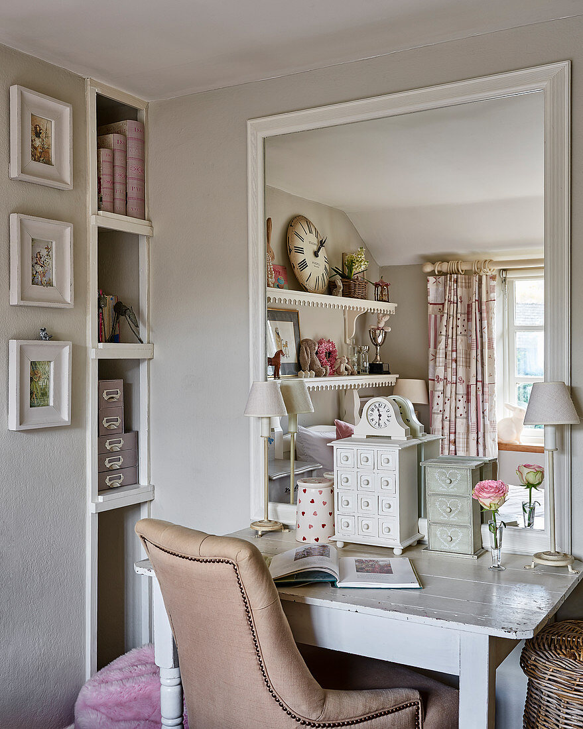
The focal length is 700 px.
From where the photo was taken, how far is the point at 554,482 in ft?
6.90

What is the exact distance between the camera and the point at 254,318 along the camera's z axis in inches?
103

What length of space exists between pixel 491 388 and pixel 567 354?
0.26m

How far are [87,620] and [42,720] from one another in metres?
0.36

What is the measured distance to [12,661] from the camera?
2.37 metres

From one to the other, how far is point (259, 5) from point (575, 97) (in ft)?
3.19

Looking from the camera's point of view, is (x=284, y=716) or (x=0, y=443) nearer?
(x=284, y=716)

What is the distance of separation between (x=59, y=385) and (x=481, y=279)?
1.52m

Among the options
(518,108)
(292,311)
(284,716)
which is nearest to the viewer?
(284,716)

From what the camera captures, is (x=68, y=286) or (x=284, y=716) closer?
(x=284, y=716)

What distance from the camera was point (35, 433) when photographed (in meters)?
2.46

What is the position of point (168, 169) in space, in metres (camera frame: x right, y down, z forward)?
(-0.50, -0.80, 2.85)

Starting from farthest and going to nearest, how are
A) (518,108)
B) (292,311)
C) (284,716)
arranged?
(292,311)
(518,108)
(284,716)

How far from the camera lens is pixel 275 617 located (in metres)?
1.58

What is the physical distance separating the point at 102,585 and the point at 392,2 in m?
2.46

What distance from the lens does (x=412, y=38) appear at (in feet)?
7.36

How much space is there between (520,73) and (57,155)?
1.60 meters

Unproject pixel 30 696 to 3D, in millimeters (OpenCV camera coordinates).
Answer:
(-911, 1160, 2430)

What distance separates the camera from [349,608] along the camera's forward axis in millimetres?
1757

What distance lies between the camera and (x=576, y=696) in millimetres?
1679

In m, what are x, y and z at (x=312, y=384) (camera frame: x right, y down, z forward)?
(0.08, 0.07, 2.51)

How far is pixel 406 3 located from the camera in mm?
2016
